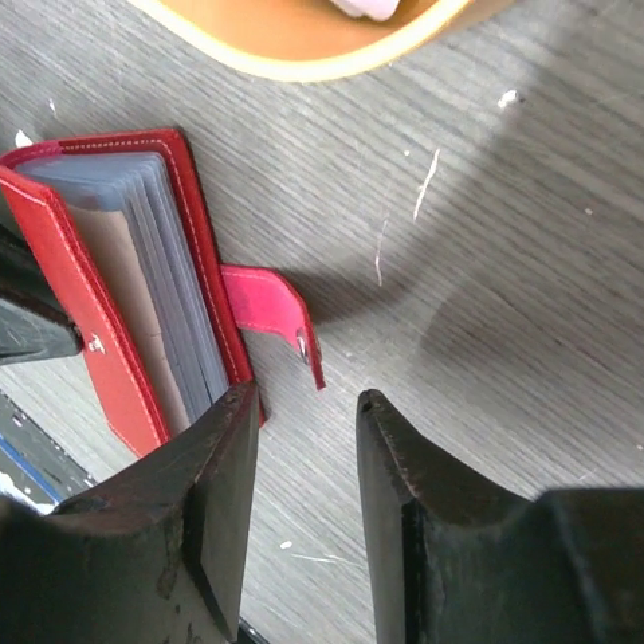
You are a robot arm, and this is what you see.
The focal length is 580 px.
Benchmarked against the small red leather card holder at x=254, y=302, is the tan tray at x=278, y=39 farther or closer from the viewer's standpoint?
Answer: closer
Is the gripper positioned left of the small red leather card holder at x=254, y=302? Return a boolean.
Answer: false
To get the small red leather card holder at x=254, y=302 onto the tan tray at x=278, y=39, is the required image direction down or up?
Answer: up
